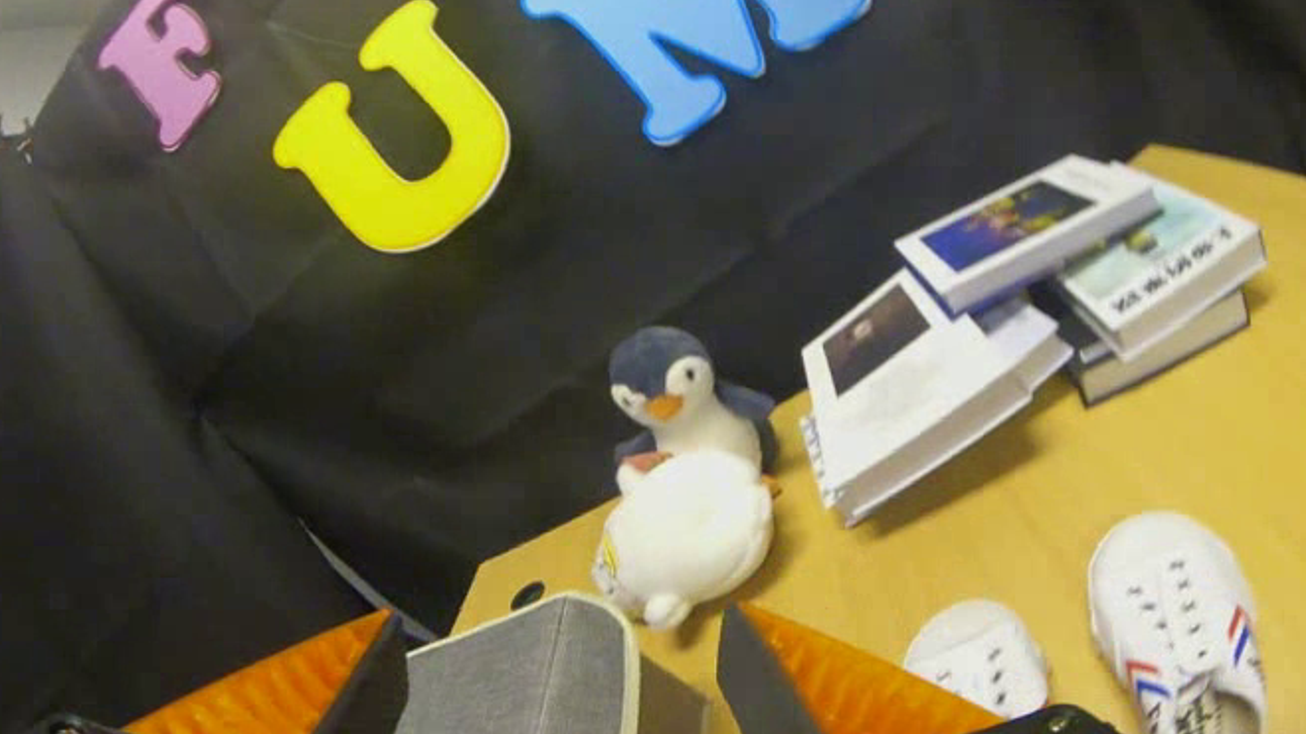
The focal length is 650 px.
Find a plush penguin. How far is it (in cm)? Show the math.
Pixel: (693, 412)
Edges: (622, 410), (770, 398)
Apparent span = sqrt((770 - 622)^2 + (410 - 398)^2) = 148 px
Actual span: about 14.4 cm
Depth = focal length * actual span / apparent span = 650 * 14.4 / 148 = 63.2 cm
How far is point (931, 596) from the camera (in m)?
0.372
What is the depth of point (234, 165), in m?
0.879
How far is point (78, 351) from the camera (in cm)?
87.6
